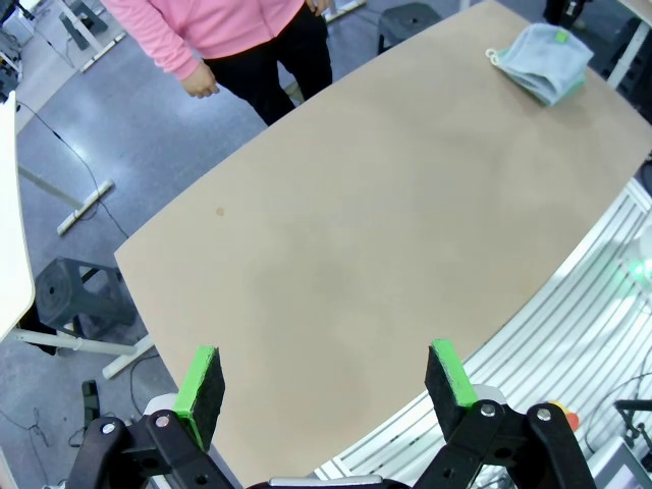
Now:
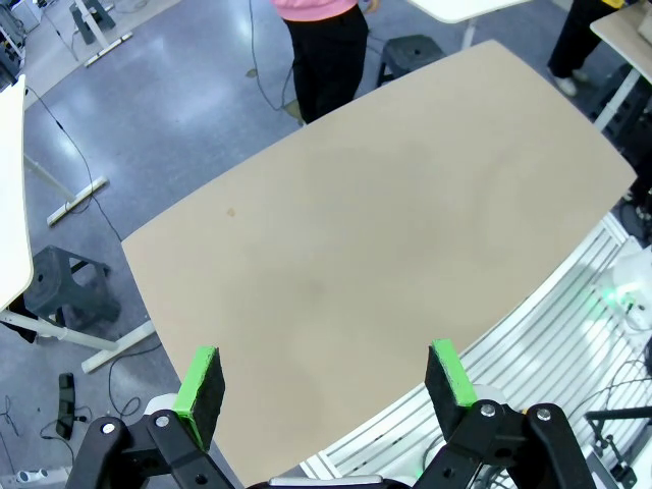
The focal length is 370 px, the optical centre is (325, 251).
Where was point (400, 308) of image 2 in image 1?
[407, 302]
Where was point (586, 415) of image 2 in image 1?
[615, 404]
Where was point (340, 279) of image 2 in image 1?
[339, 275]
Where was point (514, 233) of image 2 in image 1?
[530, 209]
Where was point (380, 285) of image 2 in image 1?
[383, 279]
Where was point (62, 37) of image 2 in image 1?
[55, 47]
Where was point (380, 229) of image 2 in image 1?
[380, 216]
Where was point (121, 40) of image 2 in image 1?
[115, 41]
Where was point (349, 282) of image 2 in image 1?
[350, 278]
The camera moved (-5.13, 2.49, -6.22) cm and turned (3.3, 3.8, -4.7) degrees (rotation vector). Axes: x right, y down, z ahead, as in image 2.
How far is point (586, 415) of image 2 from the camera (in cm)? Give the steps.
Match in image 1: (615, 404)
Lens distortion: too large to triangulate
Estimated depth ≈ 62.8 cm
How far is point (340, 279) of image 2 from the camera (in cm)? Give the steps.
Match in image 1: (339, 275)
Lens distortion: small
Without the rotation = (339, 275) rotated by (-3.3, -3.8, 4.7) degrees = (312, 297)
Shift in x = 312 − 340 = -28 px
Pixels from centre = 312 − 325 = -13 px
Depth = (focal length × move right − pixels from centre × move ahead) ÷ shift = (370 × (-5.13) − (-13) × (-6.22)) ÷ (-28) = (-1898.1 − 80.86) ÷ (-28) = -1978.96 ÷ (-28) = 70.7 cm
